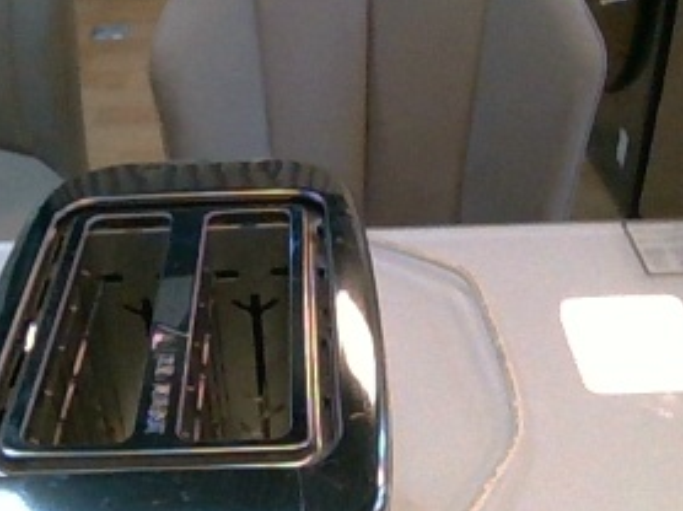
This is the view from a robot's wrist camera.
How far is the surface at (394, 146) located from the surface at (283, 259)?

74.7 cm.

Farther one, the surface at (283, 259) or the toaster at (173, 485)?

The surface at (283, 259).

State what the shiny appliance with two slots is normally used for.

It is used to toast slices of bread.

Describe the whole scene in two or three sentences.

A shiny two-slot toaster with empty slots sits on a pale tabletop, with a light-coloured cord curving across the surface beside it. A padded grey-beige chair stands behind the table, and part of a wood-coloured floor shows in the background. A bright patch of light shines on the right side of the table.

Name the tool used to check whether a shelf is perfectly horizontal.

A spirit level

